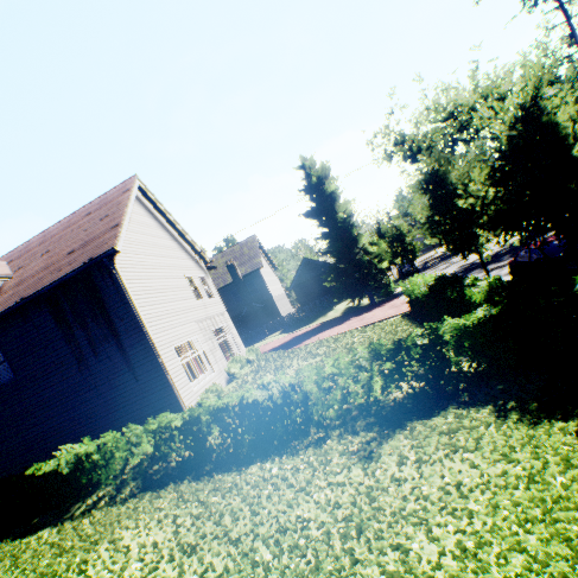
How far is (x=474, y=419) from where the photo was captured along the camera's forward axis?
725cm

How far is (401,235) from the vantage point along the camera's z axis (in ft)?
121

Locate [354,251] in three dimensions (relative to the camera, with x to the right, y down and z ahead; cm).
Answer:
(582, -327, 3509)

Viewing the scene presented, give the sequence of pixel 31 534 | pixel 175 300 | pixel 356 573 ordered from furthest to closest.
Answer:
1. pixel 175 300
2. pixel 31 534
3. pixel 356 573

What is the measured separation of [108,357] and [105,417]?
2.42 m

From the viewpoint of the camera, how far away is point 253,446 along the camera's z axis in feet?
31.6

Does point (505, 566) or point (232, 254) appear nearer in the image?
point (505, 566)

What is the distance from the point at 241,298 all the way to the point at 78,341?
2738 cm

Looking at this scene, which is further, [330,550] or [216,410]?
[216,410]

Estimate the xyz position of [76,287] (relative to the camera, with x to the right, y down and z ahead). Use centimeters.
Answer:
(-815, -1, 1426)

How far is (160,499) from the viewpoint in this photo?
328 inches

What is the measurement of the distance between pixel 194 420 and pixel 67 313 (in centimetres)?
804

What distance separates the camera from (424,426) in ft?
24.8

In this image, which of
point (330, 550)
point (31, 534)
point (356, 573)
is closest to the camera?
point (356, 573)

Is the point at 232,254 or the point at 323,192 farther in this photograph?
the point at 232,254

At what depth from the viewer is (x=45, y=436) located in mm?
14657

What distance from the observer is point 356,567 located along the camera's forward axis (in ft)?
14.6

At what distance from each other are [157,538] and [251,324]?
3491 cm

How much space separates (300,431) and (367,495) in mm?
3796

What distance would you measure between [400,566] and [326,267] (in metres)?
37.2

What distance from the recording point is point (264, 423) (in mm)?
9481

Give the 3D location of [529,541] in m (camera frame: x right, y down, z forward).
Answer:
(2.66, 2.80, 4.07)

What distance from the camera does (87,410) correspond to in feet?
47.2
